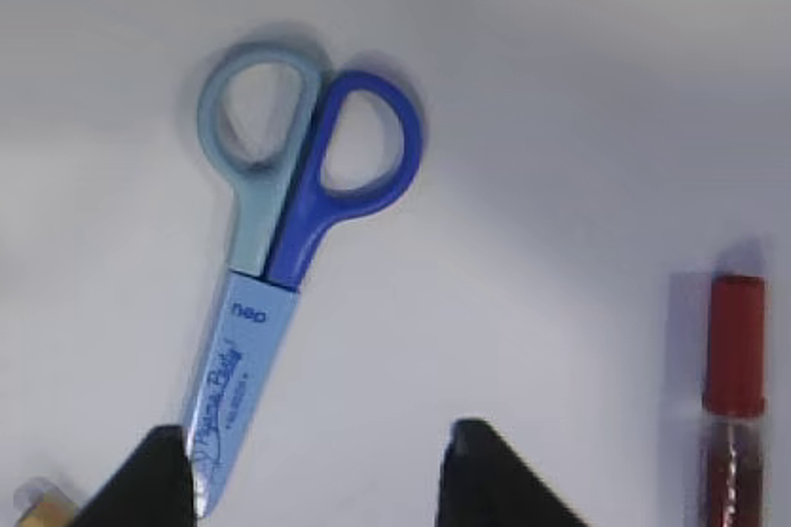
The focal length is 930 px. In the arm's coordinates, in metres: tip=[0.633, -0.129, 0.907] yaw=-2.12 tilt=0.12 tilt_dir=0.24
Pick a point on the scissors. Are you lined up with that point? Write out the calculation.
Scissors: pixel (285, 213)
Where the gripper would land: (339, 211)
Error right in the picture: about -0.013 m
Error up in the picture: about -0.001 m
Picture right, in the arm's axes = (cos(yaw), sin(yaw)) = (cos(-2.12), sin(-2.12)) = (-0.522, -0.853)
Picture up, in the arm's axes = (-sin(yaw), cos(yaw)) = (0.853, -0.522)
Move = error right * picture right + error up * picture up = -0.013 * (-0.522, -0.853) + (-0.001) * (0.853, -0.522) = (0.006, 0.012) m
Target = tip + move = (0.633, -0.129) + (0.006, 0.012) = (0.639, -0.117) m
Distance to move = sqrt(0.006^2 + 0.012^2) = 0.013 m
Lined up (within 0.02 m)? 0.013 < 0.02, so yes
